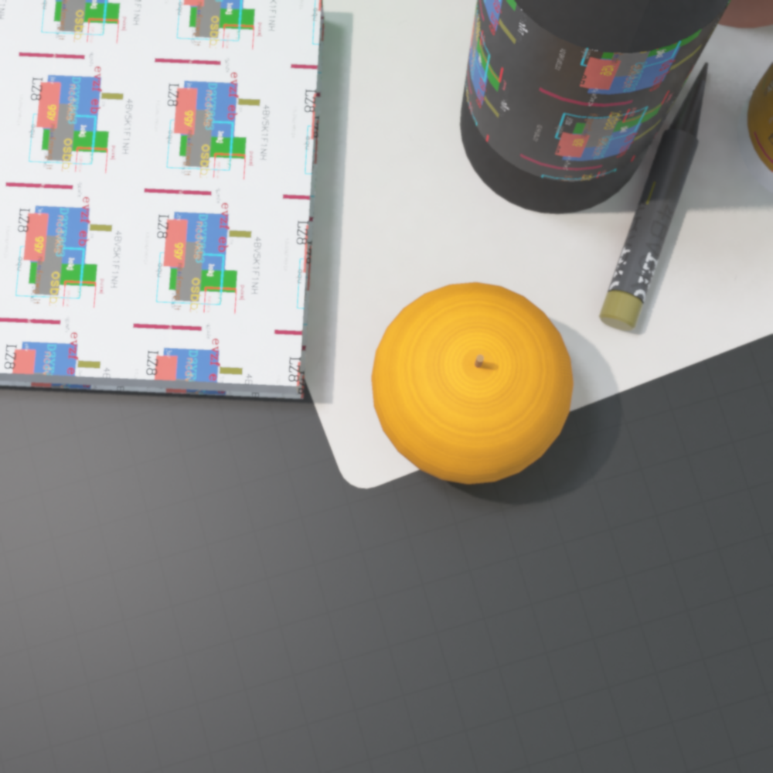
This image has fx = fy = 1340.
1. Compute the depth of the marker at pixel [655, 212] in camera coordinates.
20.3 inches.
2. Estimate the camera's range to the surface at [521, 277].
20.7 inches.
3. Need depth of the surface at [537, 771] from the camera.
19.4 inches.
4. Give an estimate of the distance between the surface at [168, 347] and the surface at [429, 314].
3.9 inches.
5. How far is the surface at [429, 314] from where the picture was taken?
18.2 inches.
6. What's the depth to the surface at [496, 166]?
19.9 inches.
